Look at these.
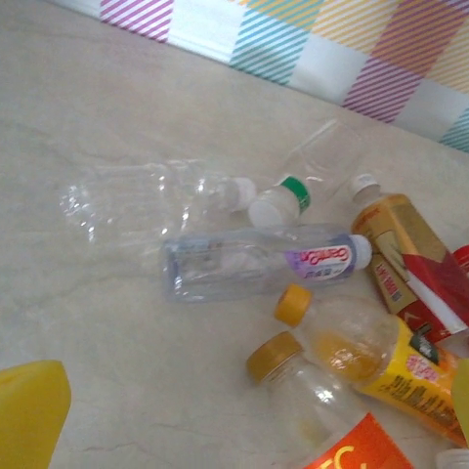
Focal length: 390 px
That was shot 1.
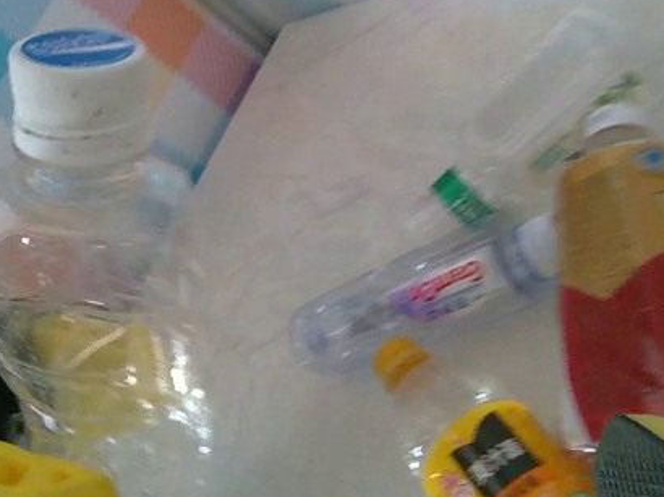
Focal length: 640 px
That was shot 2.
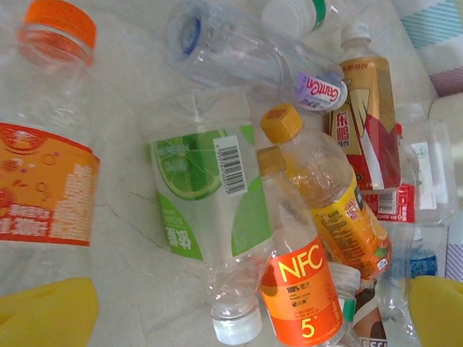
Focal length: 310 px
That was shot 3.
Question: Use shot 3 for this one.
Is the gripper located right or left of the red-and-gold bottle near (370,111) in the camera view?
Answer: left

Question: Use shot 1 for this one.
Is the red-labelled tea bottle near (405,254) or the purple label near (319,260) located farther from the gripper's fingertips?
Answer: red-labelled tea bottle

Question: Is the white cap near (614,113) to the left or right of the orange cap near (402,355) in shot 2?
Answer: right

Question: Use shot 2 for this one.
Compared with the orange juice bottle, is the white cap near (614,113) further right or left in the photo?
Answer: right

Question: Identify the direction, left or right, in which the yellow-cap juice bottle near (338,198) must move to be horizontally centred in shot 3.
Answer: left

